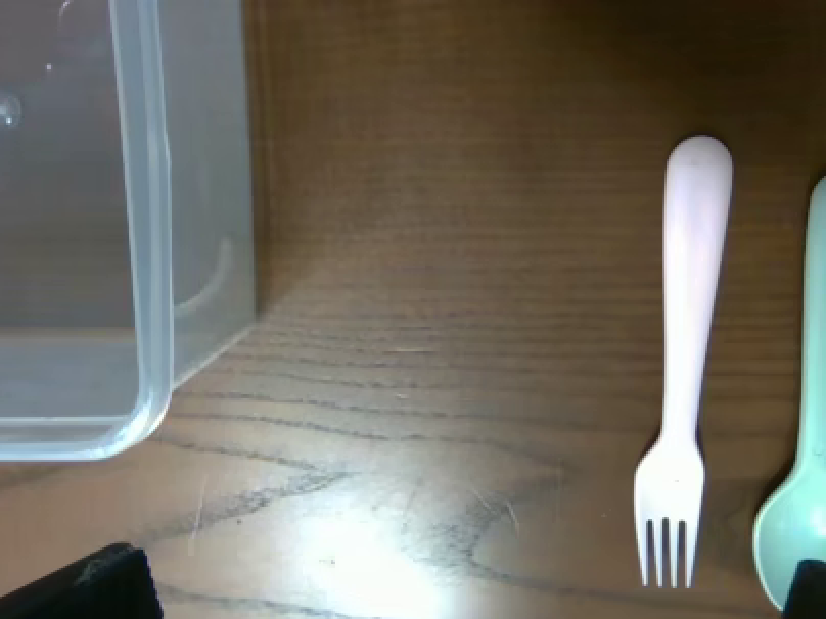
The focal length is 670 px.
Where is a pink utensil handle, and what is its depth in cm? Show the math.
Pixel: (700, 166)
Edges: (690, 442), (699, 138)
Span in the image = sqrt((699 - 690)^2 + (442 - 138)^2) = 304 px
Real span ≈ 10.6 cm
Depth = focal length * real span / span in the image = 670 * 10.6 / 304 = 23.4 cm
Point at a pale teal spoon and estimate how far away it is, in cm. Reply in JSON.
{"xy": [800, 530], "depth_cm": 24.5}
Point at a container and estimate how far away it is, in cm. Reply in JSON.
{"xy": [31, 172], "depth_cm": 23.4}
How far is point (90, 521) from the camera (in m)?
0.264
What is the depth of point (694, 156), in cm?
22.0
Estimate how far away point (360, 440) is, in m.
0.252
